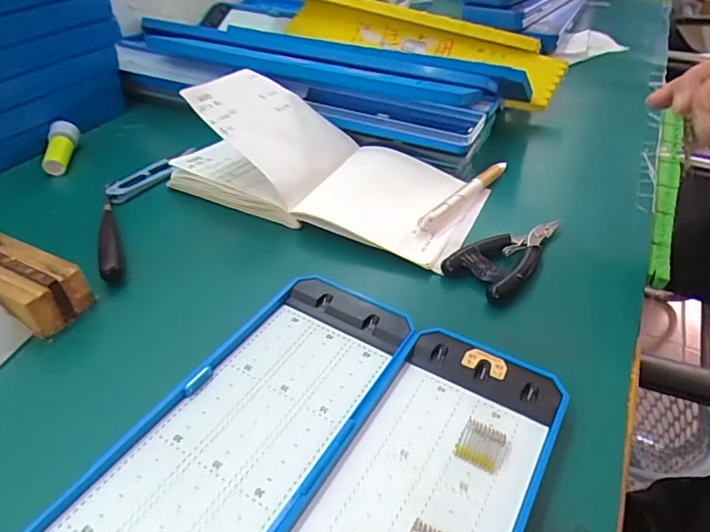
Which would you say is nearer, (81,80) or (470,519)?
(470,519)

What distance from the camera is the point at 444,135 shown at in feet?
1.43

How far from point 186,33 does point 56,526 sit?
55.1cm

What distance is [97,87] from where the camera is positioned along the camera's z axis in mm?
523

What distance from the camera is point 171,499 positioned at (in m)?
0.23

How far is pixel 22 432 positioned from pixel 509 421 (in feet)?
0.85

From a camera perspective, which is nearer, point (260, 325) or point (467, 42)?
point (260, 325)

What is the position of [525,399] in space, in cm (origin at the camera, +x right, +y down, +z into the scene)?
(9.1, 7.1, 26.3)

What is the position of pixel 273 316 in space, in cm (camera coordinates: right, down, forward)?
(-5.0, 3.1, 31.4)

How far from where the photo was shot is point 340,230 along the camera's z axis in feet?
1.22

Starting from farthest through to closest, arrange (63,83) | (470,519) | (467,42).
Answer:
1. (467,42)
2. (63,83)
3. (470,519)

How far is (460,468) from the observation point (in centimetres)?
23.7

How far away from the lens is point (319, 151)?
0.43 metres

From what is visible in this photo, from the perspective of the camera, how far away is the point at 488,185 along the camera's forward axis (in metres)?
0.44

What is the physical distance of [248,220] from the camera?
41.0cm

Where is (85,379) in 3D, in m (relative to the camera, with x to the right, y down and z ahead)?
(-0.163, 0.069, 0.308)

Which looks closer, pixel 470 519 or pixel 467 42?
pixel 470 519

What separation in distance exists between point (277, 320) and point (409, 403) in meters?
0.10

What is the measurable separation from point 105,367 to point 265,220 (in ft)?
0.51

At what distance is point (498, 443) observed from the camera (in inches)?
9.64

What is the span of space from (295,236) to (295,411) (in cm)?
16.5

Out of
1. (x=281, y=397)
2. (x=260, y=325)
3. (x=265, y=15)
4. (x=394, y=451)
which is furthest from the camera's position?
(x=265, y=15)

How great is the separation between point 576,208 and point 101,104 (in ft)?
1.66
